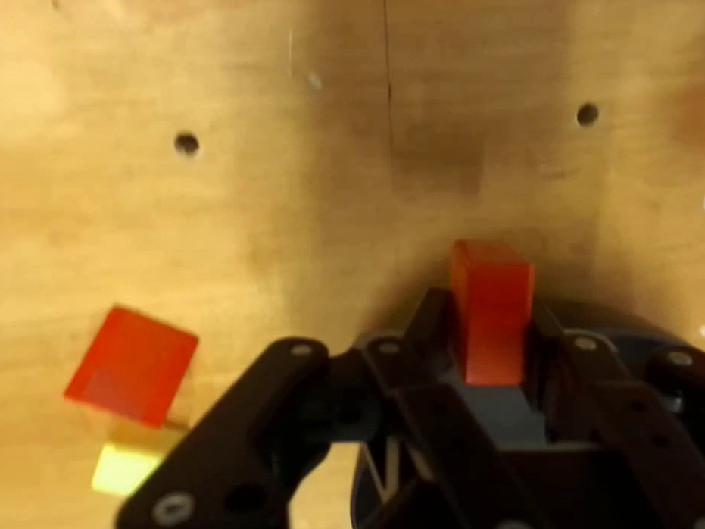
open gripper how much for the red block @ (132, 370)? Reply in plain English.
The breadth of the red block @ (132, 370) is about 39 millimeters.
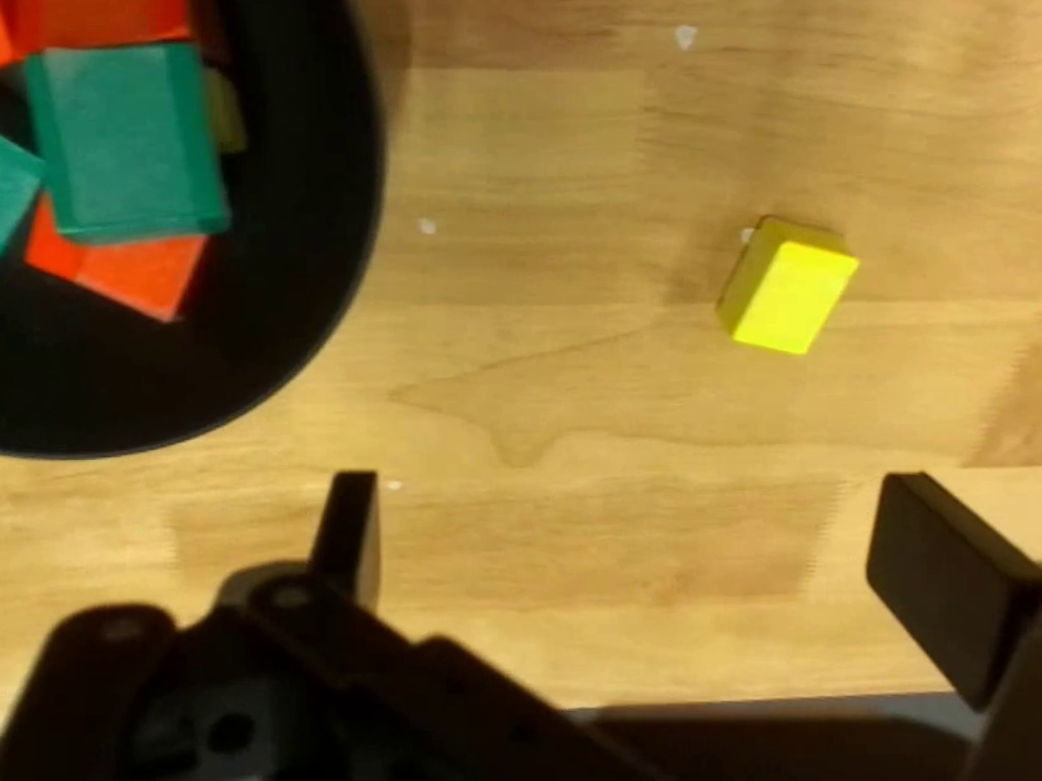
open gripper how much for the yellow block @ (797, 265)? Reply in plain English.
The breadth of the yellow block @ (797, 265) is about 33 millimeters.
